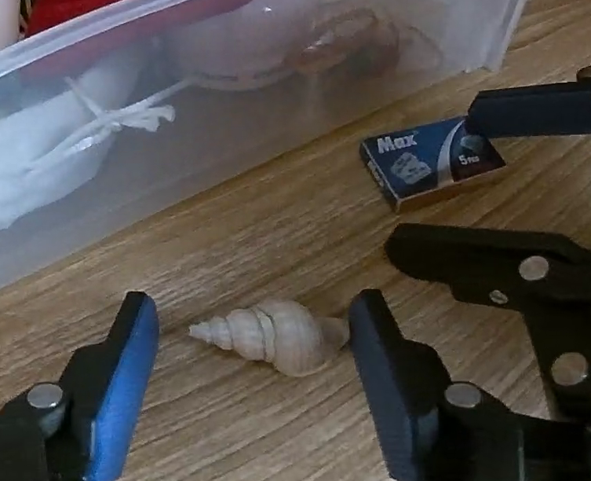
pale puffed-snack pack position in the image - no pale puffed-snack pack in view
the point at x=417, y=197 range from camera - 0.15 meters
the point at x=276, y=123 depth value - 0.15 meters
pixel of the white spiral seashell - x=279, y=335
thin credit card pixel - not in view
